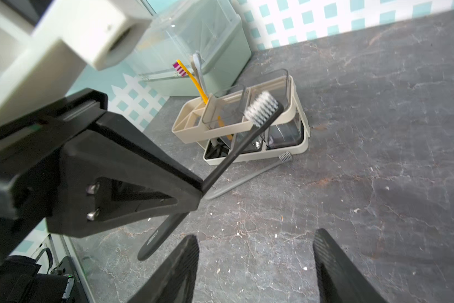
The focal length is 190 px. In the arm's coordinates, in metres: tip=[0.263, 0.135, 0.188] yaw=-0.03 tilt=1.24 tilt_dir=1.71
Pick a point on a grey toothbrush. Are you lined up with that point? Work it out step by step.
Grey toothbrush: pixel (285, 157)
Where the gripper would land if it went straight down: (321, 292)
Offset right in the image ≈ -0.017 m
Offset up in the image ≈ 0.178 m
Image right, in the arm's axes = (cos(yaw), sin(yaw)) = (cos(-0.03), sin(-0.03)) = (1.000, -0.030)
Image up, in the arm's axes = (-sin(yaw), cos(yaw)) = (0.030, 1.000)
Move = offset right * image right + offset up * image up = -0.017 * (1.000, -0.030) + 0.178 * (0.030, 1.000) = (-0.012, 0.179) m
Goal = tip + move = (0.263, 0.135) + (-0.012, 0.179) = (0.251, 0.314) m
Distance to move = sqrt((-0.012)^2 + 0.179^2) = 0.179 m
Lined up (within 0.02 m)? 0.179 >= 0.02, so no
